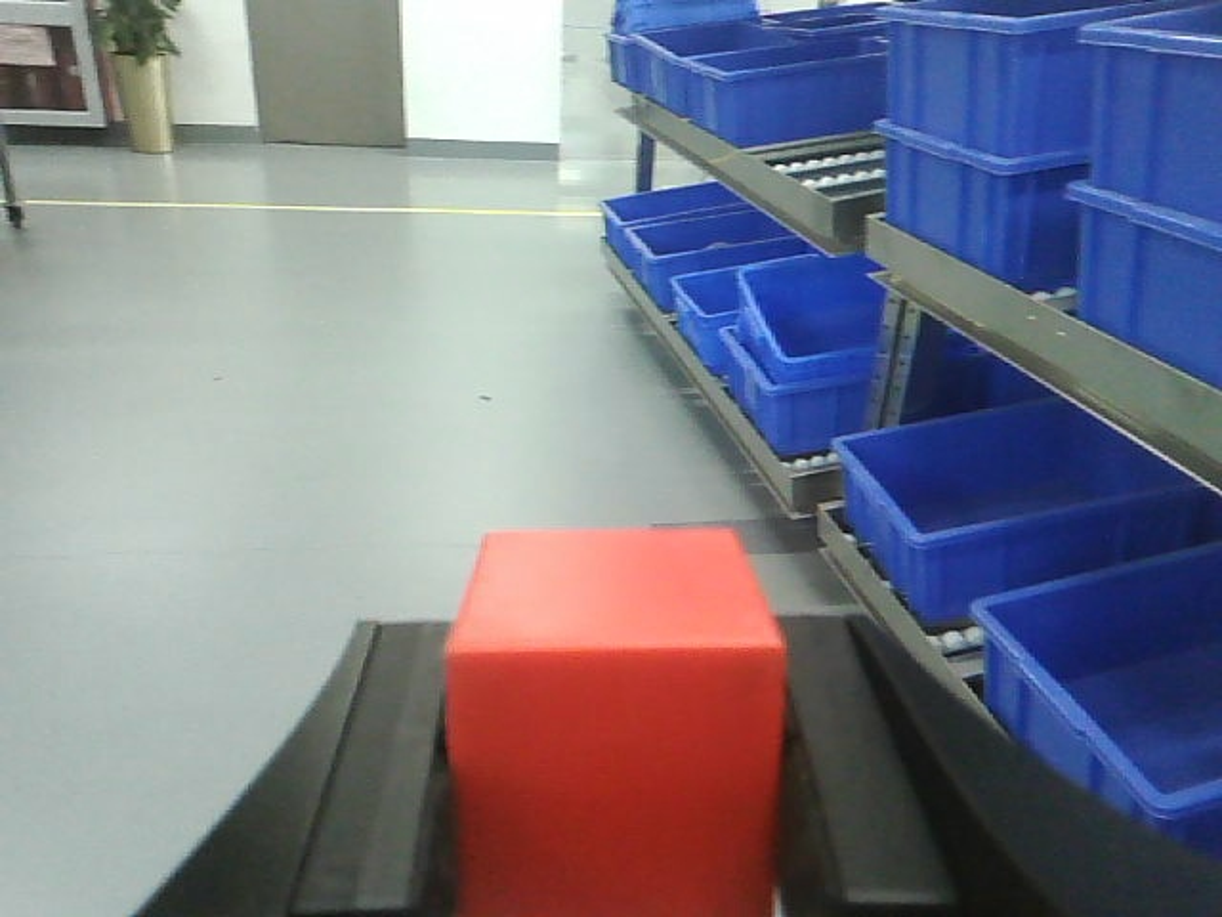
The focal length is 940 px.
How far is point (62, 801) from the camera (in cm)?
129.5
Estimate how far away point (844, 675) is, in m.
0.101
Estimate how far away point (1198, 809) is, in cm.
90.0
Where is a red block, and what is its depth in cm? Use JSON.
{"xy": [617, 658], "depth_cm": 8.8}
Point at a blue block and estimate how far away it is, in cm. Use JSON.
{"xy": [1100, 660], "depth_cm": 123.8}
